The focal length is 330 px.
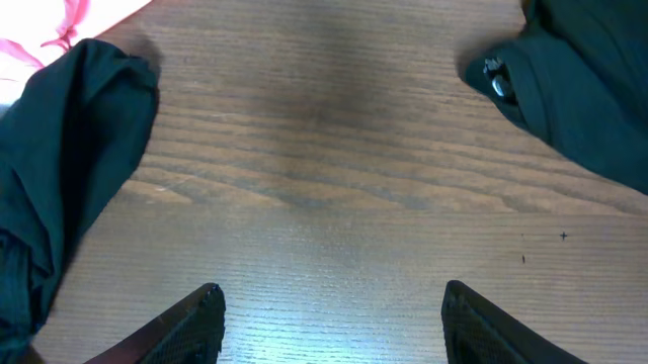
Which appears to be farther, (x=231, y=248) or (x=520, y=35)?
(x=520, y=35)

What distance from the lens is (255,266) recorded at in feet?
0.800

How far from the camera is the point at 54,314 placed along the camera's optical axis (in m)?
0.232

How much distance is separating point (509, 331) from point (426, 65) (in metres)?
0.247

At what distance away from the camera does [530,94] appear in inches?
9.90

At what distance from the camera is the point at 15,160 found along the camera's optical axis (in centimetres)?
18.3

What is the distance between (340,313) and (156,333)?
0.194m

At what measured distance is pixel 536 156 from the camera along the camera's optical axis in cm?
26.4

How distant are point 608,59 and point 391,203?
7.81 inches

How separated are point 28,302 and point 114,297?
47 mm

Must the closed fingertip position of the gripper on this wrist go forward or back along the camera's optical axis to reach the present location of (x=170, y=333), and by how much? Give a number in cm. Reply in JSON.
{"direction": "back", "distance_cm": 2.7}

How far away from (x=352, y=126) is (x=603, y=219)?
0.214m

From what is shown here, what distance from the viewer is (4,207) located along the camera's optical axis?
0.192 metres

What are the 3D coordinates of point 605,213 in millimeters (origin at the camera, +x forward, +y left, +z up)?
(261, -224, -25)

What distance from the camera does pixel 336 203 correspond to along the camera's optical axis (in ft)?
0.828

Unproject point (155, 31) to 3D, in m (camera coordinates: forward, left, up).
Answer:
(0.263, 0.138, 0.122)

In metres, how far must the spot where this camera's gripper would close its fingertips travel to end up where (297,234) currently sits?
0.154

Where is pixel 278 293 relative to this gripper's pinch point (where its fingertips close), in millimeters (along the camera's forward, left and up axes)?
(147, 34, -48)

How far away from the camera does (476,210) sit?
0.257 meters

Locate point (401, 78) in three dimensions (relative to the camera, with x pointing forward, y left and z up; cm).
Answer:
(26.8, -6.1, 8.5)

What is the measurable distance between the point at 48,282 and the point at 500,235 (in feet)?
1.071

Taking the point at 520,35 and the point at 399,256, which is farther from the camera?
the point at 520,35

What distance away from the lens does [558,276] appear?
25.3cm

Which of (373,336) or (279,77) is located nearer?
(373,336)

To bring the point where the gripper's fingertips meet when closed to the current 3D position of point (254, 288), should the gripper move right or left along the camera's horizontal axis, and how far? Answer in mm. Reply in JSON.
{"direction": "left", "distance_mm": 52}
